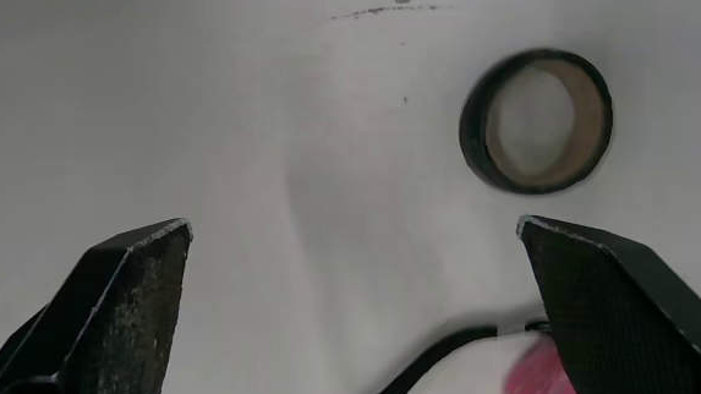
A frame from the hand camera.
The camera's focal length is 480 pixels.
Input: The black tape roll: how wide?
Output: about 47 millimeters
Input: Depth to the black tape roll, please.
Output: about 143 millimeters
